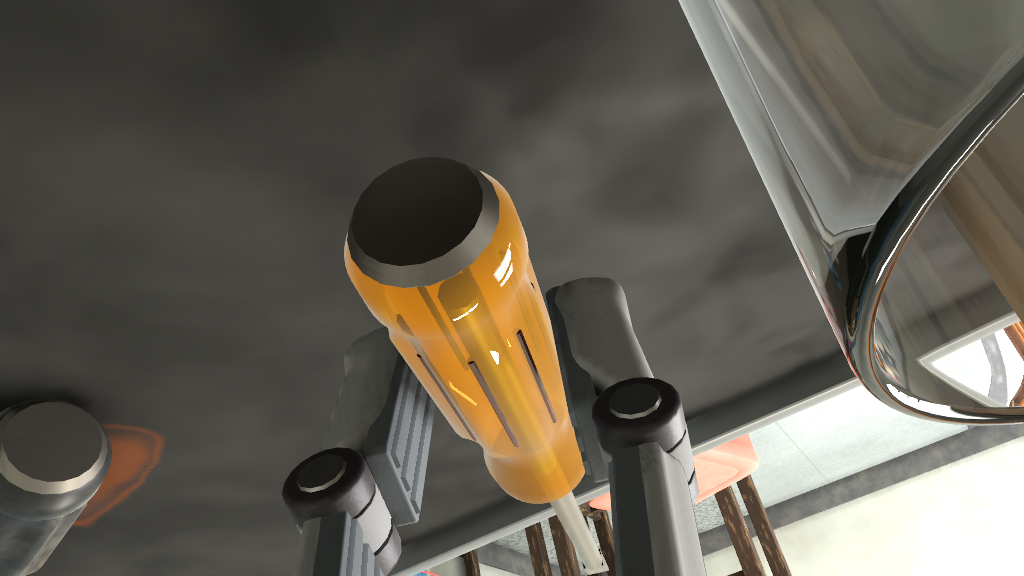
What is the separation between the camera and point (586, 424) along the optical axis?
0.355 ft

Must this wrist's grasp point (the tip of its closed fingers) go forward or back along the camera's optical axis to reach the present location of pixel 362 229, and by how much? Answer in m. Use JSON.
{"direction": "back", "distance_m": 0.027}

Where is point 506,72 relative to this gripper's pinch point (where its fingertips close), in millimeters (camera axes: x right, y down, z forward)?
(2, -58, 20)

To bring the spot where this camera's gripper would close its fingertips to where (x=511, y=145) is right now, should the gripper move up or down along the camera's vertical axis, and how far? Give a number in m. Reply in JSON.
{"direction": "up", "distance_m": 0.047}

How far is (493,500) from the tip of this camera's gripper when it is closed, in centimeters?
19.7

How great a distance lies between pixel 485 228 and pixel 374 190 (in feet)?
0.056

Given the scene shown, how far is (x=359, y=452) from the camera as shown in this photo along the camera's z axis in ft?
0.357

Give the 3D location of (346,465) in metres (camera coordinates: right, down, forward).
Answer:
(-0.023, 0.024, 0.106)

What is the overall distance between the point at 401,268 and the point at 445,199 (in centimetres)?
1.1

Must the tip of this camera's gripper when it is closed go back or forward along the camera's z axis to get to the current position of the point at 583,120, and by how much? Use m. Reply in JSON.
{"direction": "forward", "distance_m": 0.033}

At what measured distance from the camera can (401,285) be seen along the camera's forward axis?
0.099 metres

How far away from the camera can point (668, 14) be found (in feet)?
0.476

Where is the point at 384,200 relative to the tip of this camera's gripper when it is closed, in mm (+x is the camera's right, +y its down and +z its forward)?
(-14, -29, -25)

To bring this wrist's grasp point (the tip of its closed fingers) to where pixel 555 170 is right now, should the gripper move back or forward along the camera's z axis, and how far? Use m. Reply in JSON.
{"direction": "forward", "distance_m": 0.043}

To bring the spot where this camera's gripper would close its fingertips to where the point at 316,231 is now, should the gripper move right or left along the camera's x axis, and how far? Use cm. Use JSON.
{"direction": "left", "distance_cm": 4.0}

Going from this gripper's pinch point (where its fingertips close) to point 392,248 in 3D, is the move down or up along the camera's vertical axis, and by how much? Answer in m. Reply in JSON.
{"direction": "up", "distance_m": 0.022}

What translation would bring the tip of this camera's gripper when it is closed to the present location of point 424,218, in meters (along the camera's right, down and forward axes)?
(-0.008, -0.026, -0.028)

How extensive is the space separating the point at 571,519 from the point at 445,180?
13.2 centimetres

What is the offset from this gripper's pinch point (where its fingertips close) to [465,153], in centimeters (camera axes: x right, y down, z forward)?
(-0.6, -4.5, 3.4)

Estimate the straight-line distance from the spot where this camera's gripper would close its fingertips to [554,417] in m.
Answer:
0.019
